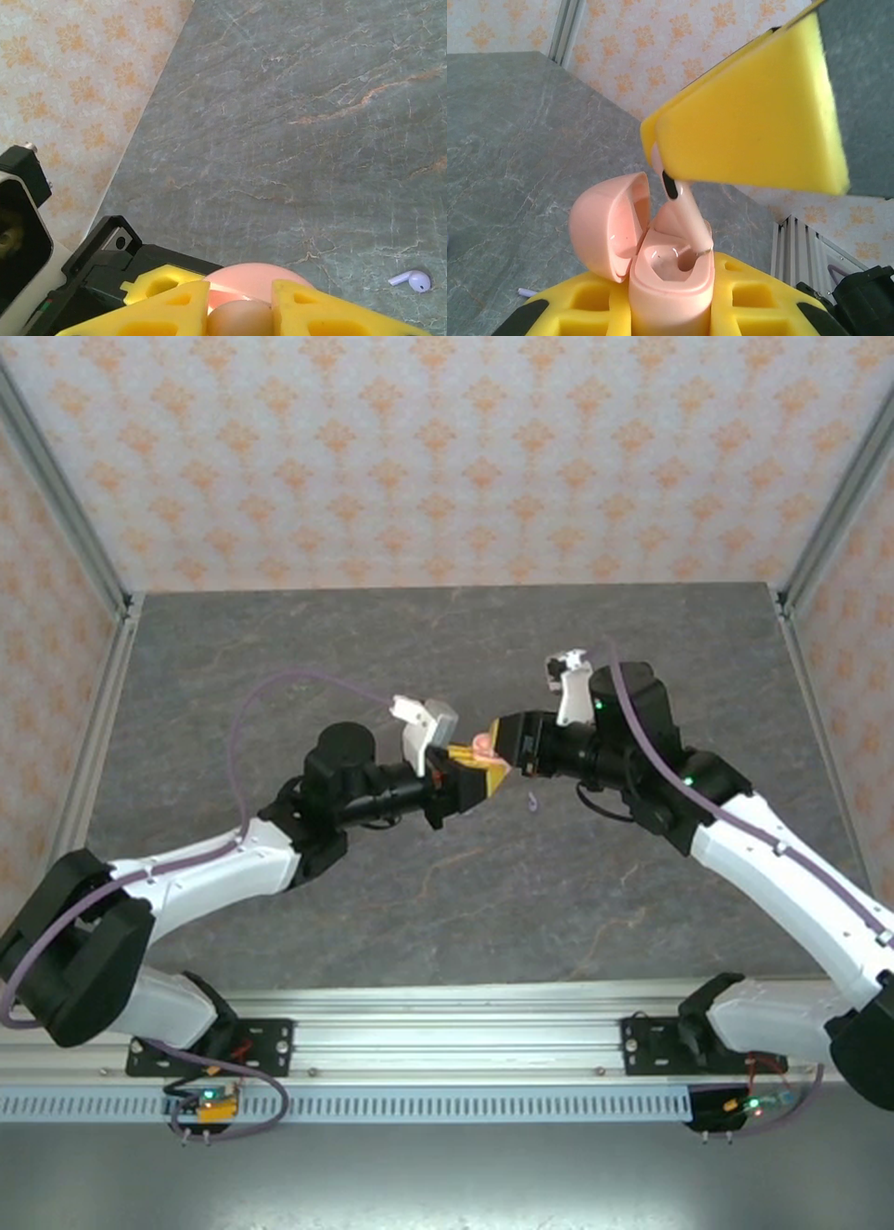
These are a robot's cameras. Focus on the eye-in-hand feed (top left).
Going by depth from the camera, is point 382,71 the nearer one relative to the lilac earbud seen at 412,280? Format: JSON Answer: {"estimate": false}
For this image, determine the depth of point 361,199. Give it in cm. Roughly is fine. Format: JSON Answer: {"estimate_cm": 35}
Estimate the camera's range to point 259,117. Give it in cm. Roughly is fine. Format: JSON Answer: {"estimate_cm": 49}
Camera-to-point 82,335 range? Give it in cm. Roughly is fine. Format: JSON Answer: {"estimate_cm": 7}
